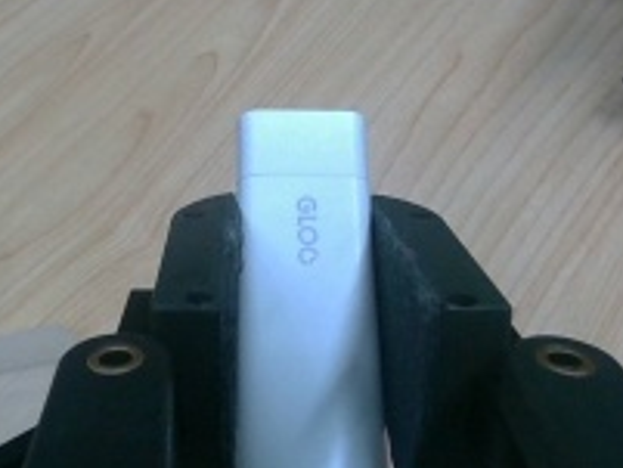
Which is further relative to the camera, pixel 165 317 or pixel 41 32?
pixel 41 32

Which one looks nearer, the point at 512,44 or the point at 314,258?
the point at 314,258

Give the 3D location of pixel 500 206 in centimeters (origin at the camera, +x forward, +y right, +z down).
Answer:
(23.7, 6.3, -1.0)

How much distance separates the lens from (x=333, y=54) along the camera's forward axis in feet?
0.943

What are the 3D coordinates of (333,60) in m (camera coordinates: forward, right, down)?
(0.286, 0.008, -0.073)

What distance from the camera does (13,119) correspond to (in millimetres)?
281

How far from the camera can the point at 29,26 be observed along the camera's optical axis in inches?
12.49

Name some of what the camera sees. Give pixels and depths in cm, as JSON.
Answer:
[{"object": "slim silver stick marked GLOO", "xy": [296, 172], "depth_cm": 9.7}]

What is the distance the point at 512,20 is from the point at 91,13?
194 millimetres

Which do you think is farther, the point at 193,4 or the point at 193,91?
the point at 193,4

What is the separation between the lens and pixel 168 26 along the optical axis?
307 mm

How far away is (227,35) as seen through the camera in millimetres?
300

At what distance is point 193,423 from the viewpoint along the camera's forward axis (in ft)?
0.252

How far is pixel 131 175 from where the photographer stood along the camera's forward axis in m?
0.257

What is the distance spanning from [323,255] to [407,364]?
1.9 centimetres

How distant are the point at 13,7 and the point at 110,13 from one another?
0.181 ft

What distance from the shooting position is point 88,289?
229 millimetres

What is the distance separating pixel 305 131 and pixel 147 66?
0.705 feet
